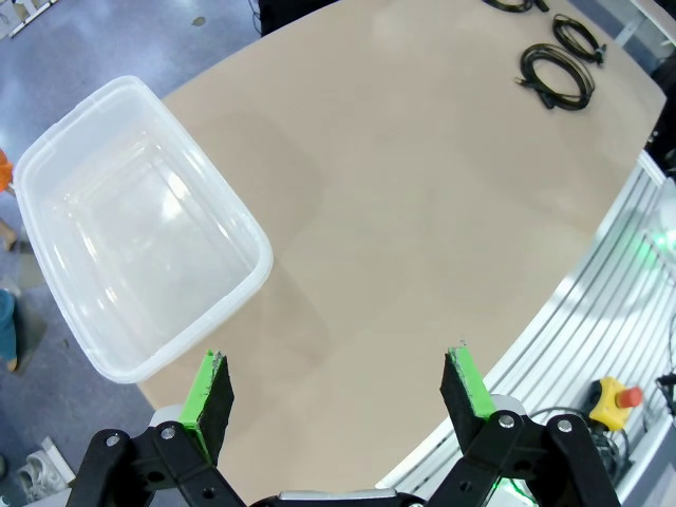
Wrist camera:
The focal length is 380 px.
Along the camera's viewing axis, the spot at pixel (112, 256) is 438 mm out.
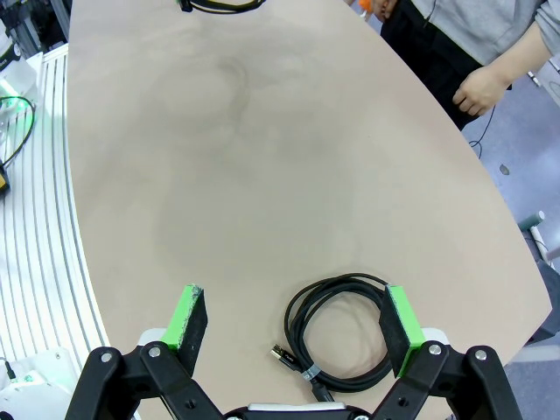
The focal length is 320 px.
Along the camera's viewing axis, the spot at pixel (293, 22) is 535 mm out.
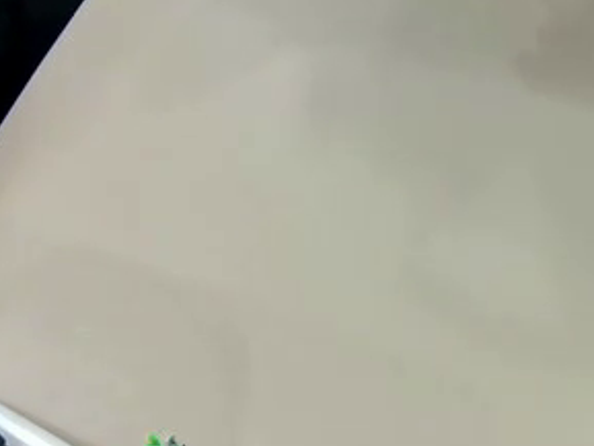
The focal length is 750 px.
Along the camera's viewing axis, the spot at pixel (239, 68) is 553 mm out.
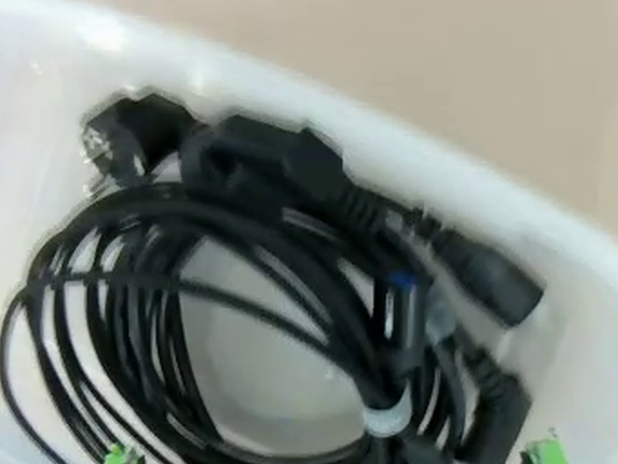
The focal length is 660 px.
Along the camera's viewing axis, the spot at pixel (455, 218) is 270 mm out.
